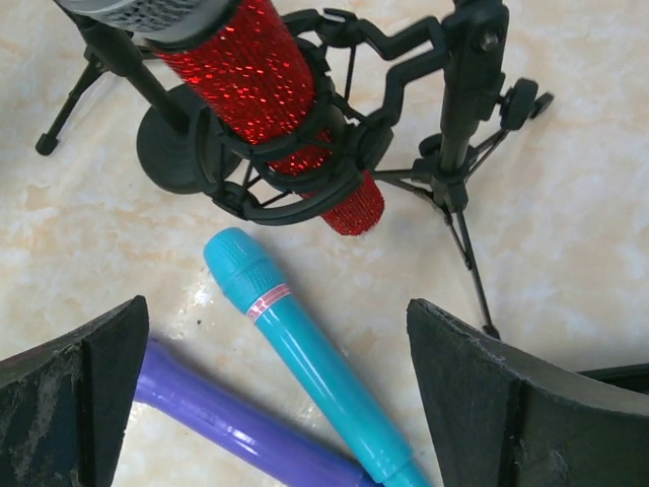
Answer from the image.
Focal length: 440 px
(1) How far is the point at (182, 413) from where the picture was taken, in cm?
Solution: 29.7 cm, roughly.
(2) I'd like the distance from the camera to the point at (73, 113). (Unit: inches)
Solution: Approximately 17.3 in.
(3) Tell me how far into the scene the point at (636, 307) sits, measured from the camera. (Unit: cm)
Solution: Looks like 30.1 cm.
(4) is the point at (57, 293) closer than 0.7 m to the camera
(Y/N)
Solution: Y.
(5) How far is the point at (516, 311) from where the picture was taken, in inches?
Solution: Around 12.3 in.
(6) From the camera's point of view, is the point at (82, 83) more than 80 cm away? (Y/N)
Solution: N.
